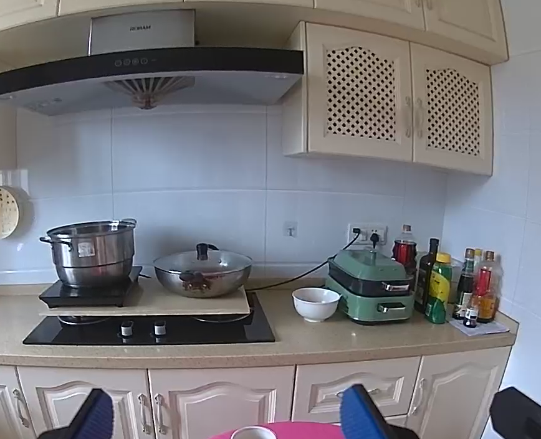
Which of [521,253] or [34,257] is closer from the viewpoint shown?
[521,253]

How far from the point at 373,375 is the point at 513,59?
1224 mm

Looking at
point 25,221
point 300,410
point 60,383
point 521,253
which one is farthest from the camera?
point 25,221

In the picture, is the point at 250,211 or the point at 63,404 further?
the point at 250,211

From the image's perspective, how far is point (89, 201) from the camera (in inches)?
54.84

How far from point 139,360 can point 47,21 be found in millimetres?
1049

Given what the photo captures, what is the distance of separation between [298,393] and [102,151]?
1.126 metres

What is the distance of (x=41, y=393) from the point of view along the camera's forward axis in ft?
2.884

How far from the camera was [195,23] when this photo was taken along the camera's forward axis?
1.024 metres

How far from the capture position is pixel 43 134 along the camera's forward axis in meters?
1.328

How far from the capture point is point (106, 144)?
4.526ft

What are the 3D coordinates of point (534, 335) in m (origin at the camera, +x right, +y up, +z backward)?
(0.902, -0.329, -1.024)

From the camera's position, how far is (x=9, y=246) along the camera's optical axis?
134.8cm

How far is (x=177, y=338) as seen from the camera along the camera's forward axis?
1.030 meters

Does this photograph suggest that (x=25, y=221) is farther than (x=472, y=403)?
Yes

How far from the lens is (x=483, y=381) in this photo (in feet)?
3.678

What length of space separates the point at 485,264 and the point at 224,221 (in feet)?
3.285

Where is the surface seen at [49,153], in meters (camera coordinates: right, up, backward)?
(-0.863, 0.302, -1.341)

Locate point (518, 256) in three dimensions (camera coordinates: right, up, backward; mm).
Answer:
(880, -84, -1147)

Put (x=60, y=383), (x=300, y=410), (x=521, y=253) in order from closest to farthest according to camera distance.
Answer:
(x=60, y=383)
(x=300, y=410)
(x=521, y=253)

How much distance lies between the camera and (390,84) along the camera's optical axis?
1.203 m

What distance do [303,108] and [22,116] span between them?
110.2cm

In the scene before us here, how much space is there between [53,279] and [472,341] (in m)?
1.606
